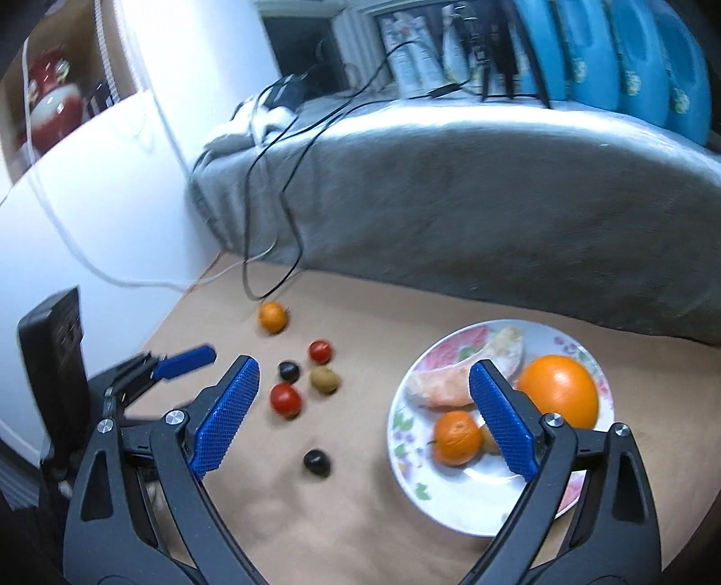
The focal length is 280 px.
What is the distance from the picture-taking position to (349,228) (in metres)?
0.304

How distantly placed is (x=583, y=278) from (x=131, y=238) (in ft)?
1.983

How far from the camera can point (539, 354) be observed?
19.7cm

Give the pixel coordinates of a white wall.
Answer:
[90, 202]

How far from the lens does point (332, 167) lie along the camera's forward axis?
25.4 centimetres

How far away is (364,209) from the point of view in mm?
274

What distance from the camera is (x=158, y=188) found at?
365mm

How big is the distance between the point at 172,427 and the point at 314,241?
30.9 centimetres

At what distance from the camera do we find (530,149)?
15.2 centimetres

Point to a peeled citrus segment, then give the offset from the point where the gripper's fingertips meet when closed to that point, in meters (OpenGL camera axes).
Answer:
(459, 378), offset (0.074, -0.036, -0.067)

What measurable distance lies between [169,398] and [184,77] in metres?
0.537

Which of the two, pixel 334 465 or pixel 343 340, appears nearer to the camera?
pixel 334 465

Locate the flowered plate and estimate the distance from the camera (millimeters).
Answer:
(450,508), 130 millimeters

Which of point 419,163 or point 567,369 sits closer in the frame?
point 567,369

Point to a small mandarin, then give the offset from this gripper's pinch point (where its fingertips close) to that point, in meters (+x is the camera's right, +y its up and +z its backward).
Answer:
[455, 436], offset (0.061, -0.064, -0.027)

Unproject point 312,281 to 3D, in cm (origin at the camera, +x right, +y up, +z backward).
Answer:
(-6.7, 0.5, -38.2)

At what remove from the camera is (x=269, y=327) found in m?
0.319

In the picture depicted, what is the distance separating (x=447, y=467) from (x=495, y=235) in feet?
0.628

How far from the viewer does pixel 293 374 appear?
0.871ft

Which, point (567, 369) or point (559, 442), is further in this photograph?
point (567, 369)

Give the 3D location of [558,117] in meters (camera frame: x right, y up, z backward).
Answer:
(0.148, 0.125, -0.141)
